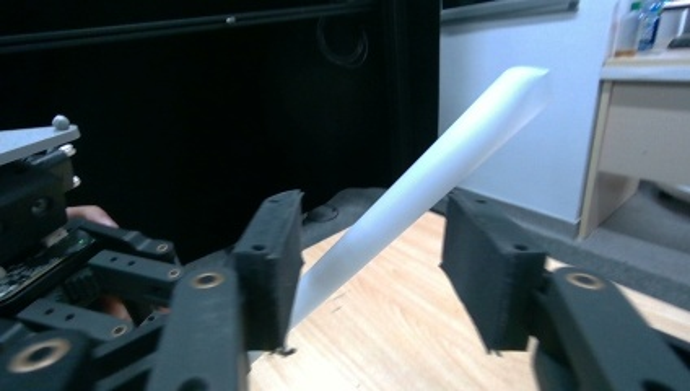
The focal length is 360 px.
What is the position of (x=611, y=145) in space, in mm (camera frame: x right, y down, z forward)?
(1002, -185, 1318)

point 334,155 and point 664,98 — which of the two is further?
point 334,155

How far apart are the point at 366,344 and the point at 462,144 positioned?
40.7cm

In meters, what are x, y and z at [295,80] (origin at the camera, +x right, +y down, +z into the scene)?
(-0.214, -0.500, 1.545)

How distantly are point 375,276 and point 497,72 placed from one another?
52.71 inches

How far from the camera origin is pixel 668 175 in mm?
1211

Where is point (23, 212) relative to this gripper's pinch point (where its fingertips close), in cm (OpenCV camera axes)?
(-15.1, 0.1, 4.3)

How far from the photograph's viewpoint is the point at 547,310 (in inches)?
2.61

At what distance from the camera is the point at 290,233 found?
0.277 feet

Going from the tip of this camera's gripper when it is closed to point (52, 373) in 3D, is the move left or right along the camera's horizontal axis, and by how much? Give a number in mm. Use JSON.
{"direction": "left", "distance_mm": 49}

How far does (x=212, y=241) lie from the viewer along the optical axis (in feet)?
5.312

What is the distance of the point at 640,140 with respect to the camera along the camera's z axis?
1.236 metres

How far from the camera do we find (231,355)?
1.97 inches

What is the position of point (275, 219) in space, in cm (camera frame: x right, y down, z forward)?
(-1.7, 0.6, 8.7)

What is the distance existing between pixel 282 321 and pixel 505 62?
5.538 feet

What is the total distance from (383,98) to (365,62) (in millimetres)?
191

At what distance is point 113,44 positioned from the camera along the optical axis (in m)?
1.144

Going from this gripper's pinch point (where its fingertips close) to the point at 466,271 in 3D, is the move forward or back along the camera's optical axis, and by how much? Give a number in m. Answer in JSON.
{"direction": "back", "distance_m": 0.024}

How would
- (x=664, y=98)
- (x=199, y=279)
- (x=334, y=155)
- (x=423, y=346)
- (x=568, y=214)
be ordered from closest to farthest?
(x=199, y=279) < (x=423, y=346) < (x=664, y=98) < (x=568, y=214) < (x=334, y=155)

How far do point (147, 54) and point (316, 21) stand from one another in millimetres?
682

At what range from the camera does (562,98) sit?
137.1cm

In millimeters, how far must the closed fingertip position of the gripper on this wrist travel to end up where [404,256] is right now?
502

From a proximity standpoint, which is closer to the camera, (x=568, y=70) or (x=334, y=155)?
(x=568, y=70)

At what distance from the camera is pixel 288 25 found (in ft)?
4.724

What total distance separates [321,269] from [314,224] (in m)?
1.600

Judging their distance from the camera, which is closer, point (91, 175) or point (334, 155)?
point (91, 175)

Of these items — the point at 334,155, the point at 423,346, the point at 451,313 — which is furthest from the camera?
the point at 334,155
